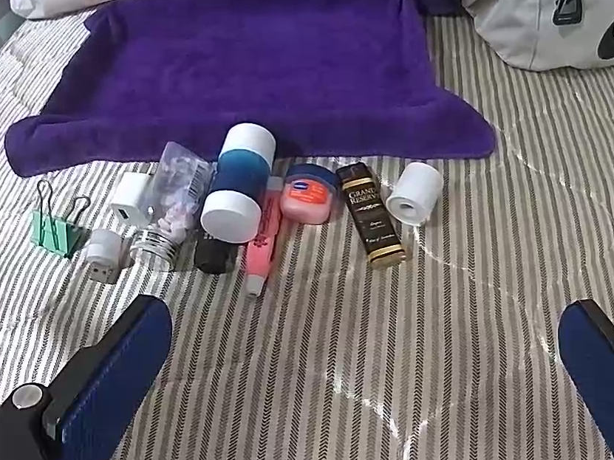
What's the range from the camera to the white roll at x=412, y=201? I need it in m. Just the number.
0.280
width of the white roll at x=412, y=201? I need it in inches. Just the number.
1.1
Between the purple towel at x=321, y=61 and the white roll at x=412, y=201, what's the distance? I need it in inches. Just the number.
7.2
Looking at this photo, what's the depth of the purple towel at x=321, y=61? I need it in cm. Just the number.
40.2
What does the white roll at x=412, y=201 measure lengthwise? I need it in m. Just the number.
0.041
